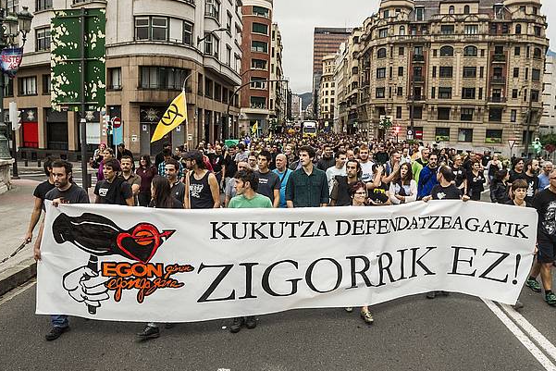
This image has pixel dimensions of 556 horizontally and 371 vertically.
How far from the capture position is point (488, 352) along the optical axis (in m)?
4.61

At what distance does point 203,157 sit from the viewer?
6.78 metres

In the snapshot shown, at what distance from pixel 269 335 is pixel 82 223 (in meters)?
2.32

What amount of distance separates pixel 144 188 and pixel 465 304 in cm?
591

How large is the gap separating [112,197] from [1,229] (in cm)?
507

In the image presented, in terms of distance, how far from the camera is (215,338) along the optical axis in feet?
16.1

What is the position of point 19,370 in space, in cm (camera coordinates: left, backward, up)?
(228, -420, -164)

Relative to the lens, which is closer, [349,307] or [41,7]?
[349,307]

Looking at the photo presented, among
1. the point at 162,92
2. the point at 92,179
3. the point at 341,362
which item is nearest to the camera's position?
the point at 341,362

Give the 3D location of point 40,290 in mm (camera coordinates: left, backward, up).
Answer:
(2516, -5010, -1116)

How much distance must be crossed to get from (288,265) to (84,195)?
8.05ft

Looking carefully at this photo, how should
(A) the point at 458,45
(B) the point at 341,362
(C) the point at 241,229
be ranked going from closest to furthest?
(B) the point at 341,362 → (C) the point at 241,229 → (A) the point at 458,45

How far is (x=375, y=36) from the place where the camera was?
243 ft

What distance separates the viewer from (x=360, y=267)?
5496mm

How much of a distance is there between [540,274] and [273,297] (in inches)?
158

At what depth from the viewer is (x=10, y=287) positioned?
6.41 m

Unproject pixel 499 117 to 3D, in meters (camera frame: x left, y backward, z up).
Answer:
(-32.51, -68.77, 9.93)

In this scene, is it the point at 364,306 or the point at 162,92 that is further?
the point at 162,92

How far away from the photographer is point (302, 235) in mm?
5354

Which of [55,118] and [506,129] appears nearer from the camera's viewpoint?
[55,118]

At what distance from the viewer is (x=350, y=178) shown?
724 cm

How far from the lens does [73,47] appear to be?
28.0 ft

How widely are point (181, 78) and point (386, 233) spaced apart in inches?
1195
